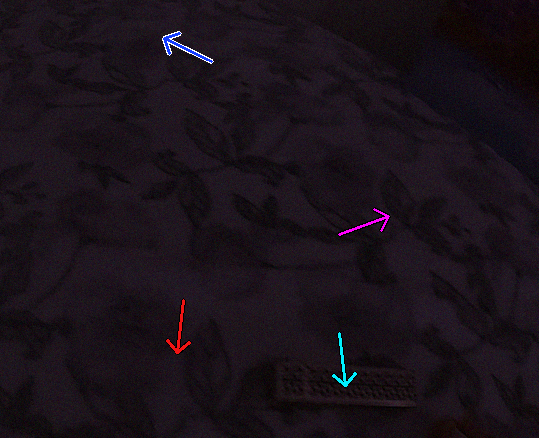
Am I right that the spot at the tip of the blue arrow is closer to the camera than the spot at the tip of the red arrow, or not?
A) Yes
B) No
B

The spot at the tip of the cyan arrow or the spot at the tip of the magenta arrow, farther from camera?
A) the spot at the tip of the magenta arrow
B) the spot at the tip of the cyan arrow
A

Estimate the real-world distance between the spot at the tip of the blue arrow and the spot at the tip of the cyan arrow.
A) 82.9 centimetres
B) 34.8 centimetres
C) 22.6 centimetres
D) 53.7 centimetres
B

